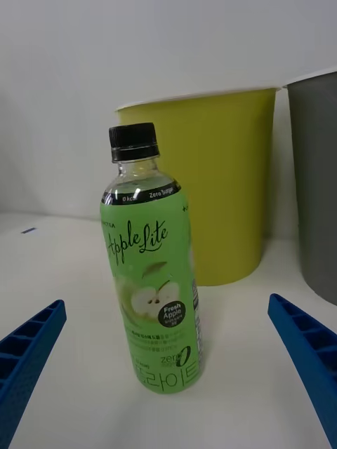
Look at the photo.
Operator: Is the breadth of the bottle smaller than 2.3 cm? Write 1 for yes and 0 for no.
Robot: 0
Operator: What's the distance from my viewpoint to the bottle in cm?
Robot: 16.7 cm
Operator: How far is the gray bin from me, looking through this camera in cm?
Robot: 24.2 cm
